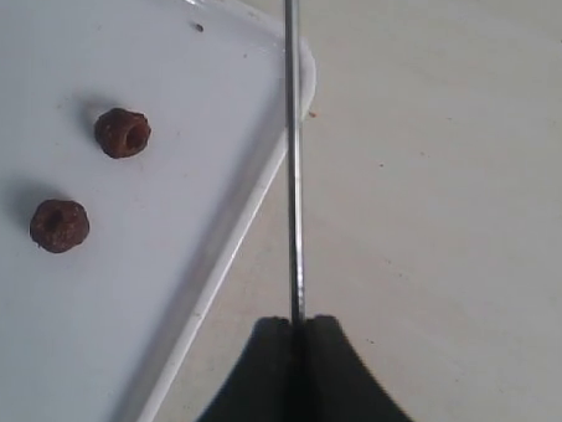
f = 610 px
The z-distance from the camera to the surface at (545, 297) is 11.5 inches.
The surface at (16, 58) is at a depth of 12.5 inches.
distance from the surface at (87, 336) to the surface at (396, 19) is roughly 8.7 inches
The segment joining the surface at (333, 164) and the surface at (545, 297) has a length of 4.7 inches.
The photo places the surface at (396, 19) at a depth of 12.0 inches.
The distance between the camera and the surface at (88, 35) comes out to 12.4 inches.
